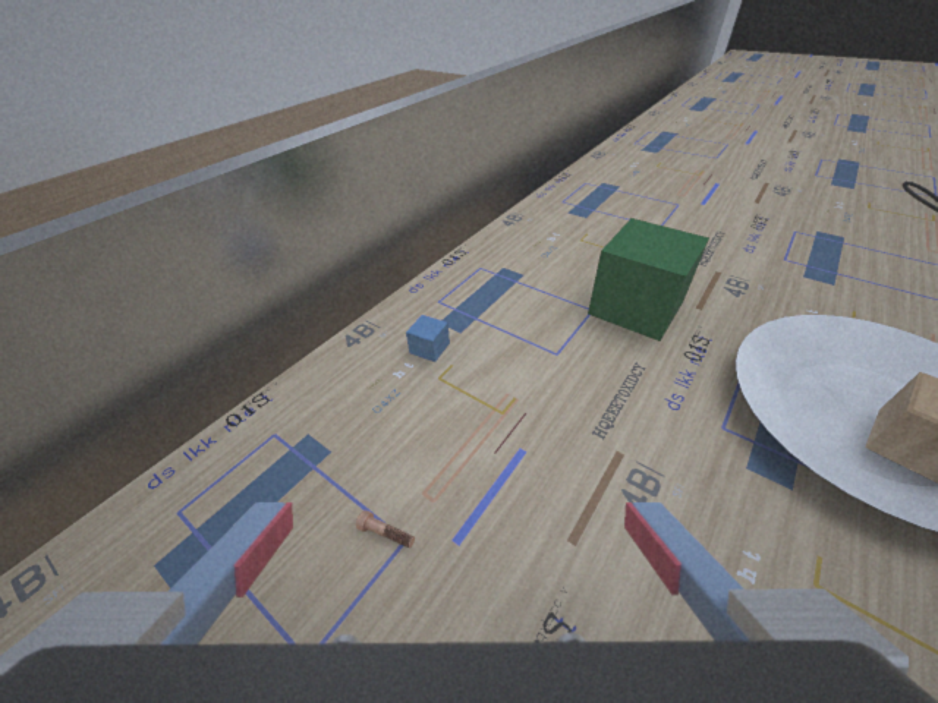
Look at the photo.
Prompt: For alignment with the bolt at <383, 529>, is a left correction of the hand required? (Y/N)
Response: Y

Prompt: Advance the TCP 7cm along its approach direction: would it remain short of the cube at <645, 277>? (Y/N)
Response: Y

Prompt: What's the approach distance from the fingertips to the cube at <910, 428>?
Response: 2.5in

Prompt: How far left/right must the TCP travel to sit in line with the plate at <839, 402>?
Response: 8.9in to the right

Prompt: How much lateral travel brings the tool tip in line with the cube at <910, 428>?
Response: 8.6in to the right

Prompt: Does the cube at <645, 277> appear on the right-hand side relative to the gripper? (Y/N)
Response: Y

